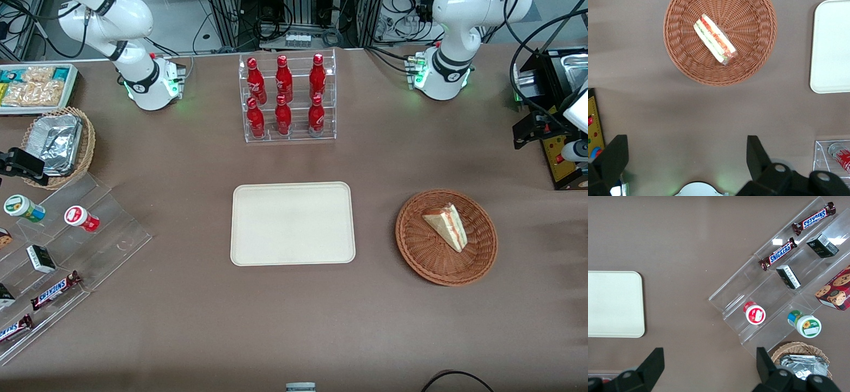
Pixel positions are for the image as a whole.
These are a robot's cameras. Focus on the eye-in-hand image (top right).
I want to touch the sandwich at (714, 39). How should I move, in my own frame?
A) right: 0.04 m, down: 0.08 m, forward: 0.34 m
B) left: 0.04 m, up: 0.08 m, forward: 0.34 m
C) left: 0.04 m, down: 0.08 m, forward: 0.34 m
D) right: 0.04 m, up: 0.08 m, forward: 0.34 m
D)
